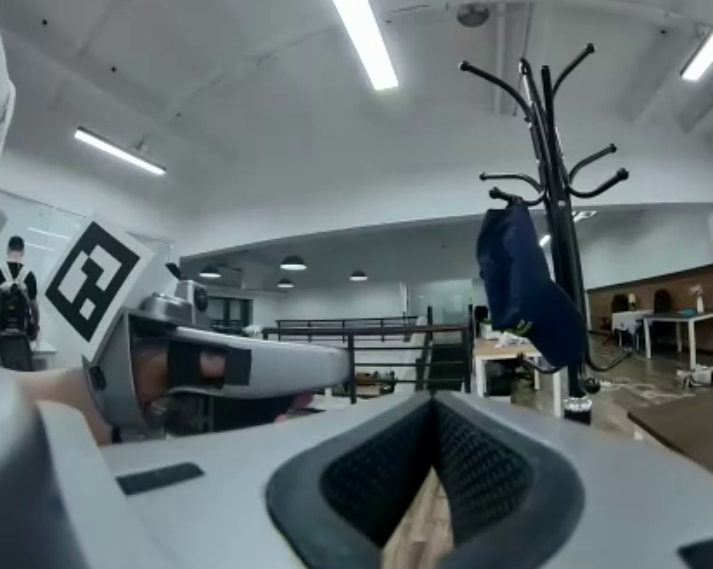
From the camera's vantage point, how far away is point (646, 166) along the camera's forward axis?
162.8cm

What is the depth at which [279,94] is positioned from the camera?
101.12 inches

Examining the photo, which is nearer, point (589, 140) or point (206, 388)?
point (206, 388)

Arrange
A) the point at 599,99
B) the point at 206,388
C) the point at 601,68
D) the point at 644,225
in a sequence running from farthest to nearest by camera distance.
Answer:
the point at 644,225 > the point at 599,99 > the point at 601,68 > the point at 206,388

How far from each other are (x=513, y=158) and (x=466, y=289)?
7.522 ft

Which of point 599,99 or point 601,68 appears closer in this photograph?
point 601,68

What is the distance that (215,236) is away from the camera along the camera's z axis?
416.1 cm

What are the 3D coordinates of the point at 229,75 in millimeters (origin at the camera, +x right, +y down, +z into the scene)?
(-1228, -1762, 1910)

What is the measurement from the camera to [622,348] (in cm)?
330.7

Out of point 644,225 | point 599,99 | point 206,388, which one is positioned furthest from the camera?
point 644,225

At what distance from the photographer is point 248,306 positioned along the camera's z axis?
594.6 cm

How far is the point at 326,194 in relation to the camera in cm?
339.8

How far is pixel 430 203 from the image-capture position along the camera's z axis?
9.354 ft

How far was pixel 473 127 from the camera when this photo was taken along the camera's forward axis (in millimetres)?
2620

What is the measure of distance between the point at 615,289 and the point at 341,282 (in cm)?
568.0

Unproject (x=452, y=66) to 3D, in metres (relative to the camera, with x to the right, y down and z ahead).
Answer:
(0.825, -2.192, 1.994)

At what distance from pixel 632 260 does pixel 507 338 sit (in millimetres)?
3589

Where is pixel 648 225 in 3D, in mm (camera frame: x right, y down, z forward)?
(4608, -922, 2472)

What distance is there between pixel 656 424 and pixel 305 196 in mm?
3851

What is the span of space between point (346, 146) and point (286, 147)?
0.885 meters

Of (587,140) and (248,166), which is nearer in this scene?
(587,140)

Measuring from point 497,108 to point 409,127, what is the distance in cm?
110.7

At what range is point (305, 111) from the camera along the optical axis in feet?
9.238
